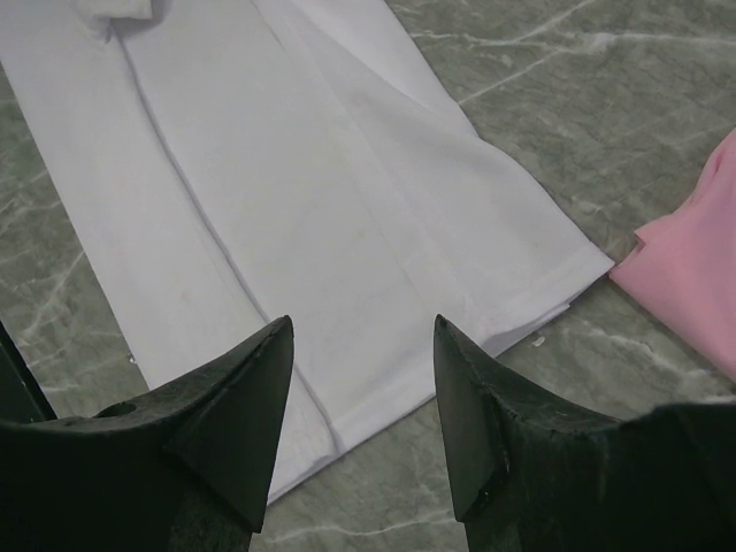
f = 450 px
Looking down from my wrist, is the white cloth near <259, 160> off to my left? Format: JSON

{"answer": true}

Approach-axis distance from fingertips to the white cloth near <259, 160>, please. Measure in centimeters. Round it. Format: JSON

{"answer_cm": 17}

